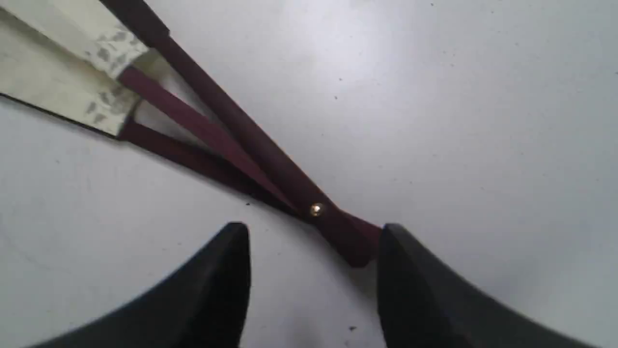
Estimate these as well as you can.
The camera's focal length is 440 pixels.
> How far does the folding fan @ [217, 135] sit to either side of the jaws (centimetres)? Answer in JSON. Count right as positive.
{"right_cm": -4.3}
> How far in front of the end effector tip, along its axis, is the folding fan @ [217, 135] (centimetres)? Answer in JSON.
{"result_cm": 8.3}
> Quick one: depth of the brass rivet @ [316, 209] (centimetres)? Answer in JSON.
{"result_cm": 18.3}
